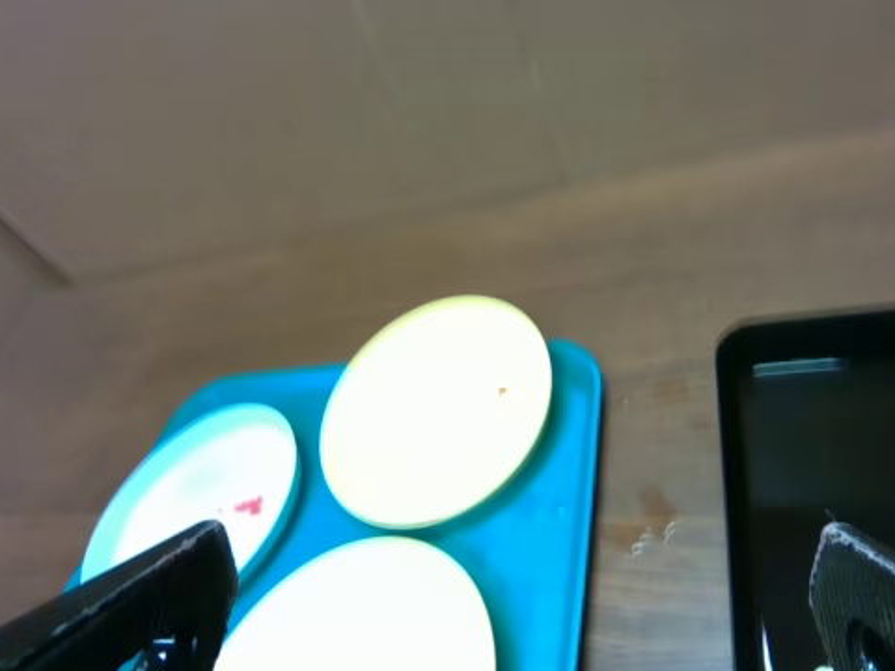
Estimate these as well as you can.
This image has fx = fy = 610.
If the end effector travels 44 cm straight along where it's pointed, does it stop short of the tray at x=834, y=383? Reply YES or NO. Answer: NO.
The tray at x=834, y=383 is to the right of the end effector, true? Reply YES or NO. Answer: YES.
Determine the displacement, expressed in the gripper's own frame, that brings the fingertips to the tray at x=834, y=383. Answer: 19.1 cm to the right; 11.0 cm down; 25.3 cm forward.
